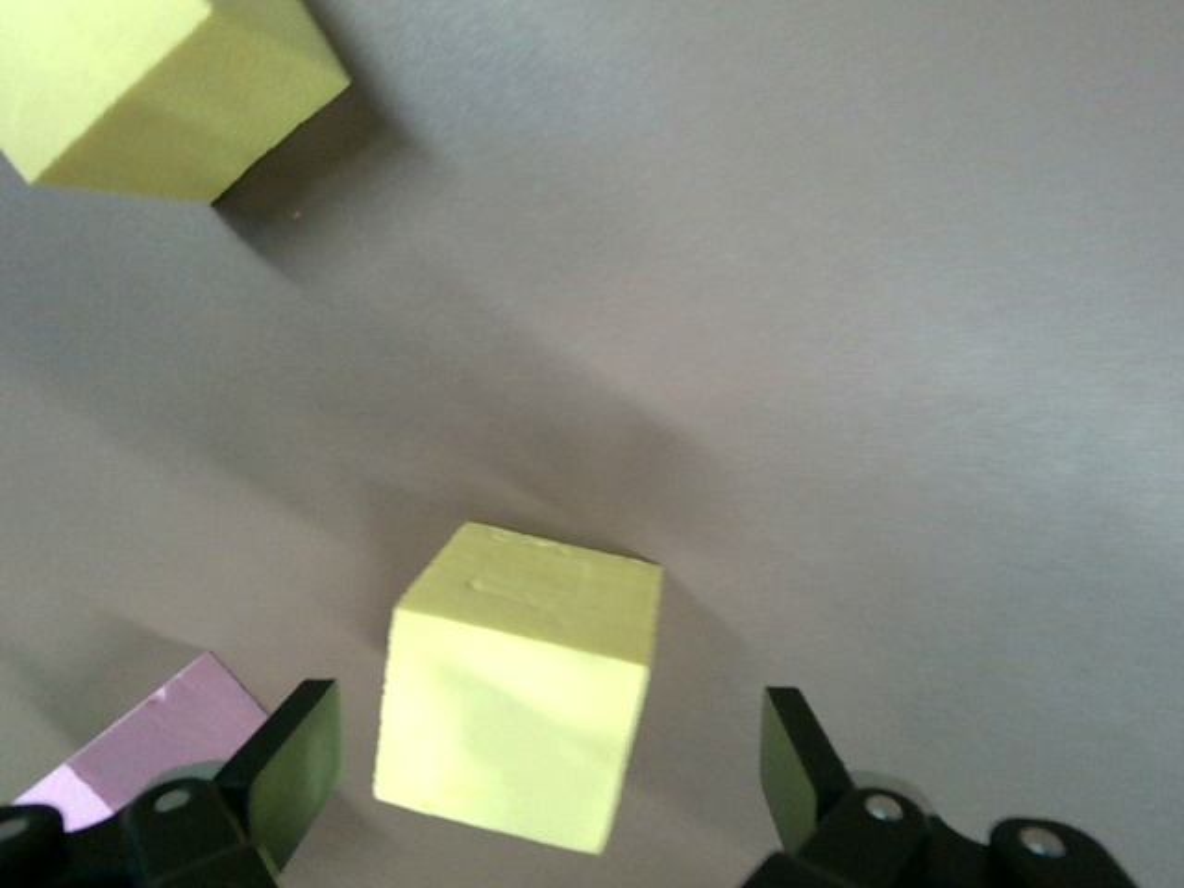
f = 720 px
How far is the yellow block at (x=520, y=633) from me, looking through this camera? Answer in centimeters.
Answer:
17.2 centimeters.
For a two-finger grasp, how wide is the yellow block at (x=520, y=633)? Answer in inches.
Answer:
2.5 inches.
